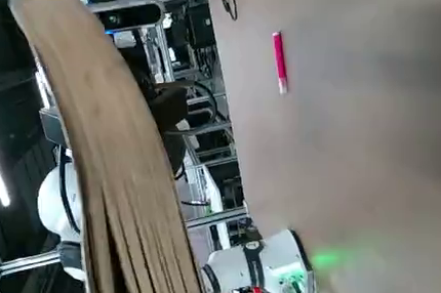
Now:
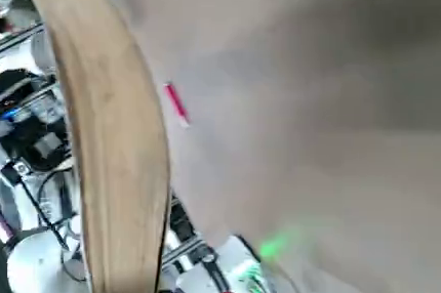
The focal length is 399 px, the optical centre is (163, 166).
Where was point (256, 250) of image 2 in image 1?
[309, 256]
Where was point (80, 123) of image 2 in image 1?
moved
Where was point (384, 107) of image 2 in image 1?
out of view
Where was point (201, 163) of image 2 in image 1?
[282, 138]
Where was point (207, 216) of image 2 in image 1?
[264, 195]
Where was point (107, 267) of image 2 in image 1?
moved
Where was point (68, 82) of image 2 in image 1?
moved
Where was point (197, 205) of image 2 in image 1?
[257, 179]
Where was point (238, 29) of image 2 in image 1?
out of view
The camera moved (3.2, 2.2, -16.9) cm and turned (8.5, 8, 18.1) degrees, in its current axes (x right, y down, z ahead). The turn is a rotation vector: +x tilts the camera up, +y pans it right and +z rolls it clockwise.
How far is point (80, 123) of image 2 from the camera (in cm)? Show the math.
Match in image 1: it moved, so can't triangulate
Depth by eye ≈ 11.2 cm
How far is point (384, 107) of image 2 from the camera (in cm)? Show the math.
Match in image 1: out of view, so can't triangulate
Depth by eye ≈ 42.7 cm
